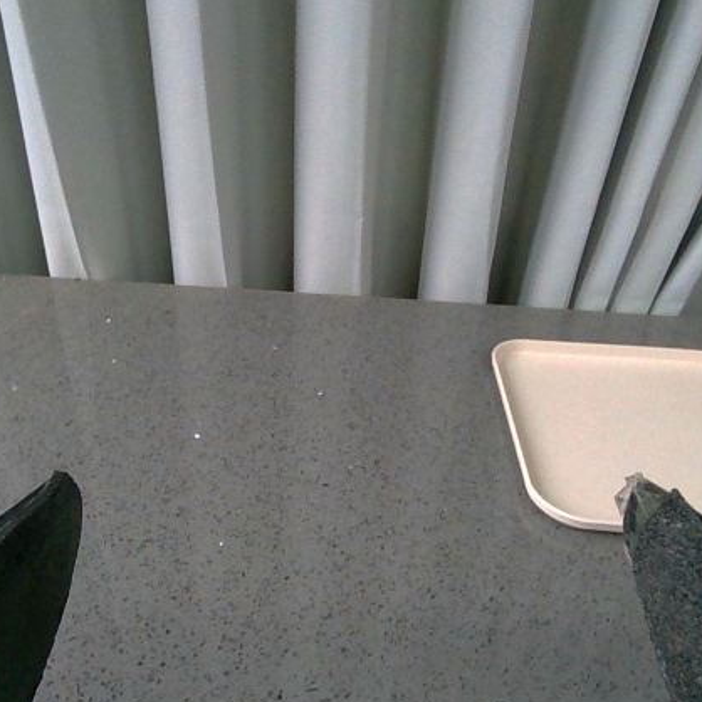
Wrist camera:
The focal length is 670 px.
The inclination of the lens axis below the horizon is 30°.
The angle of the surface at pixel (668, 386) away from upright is 89°.
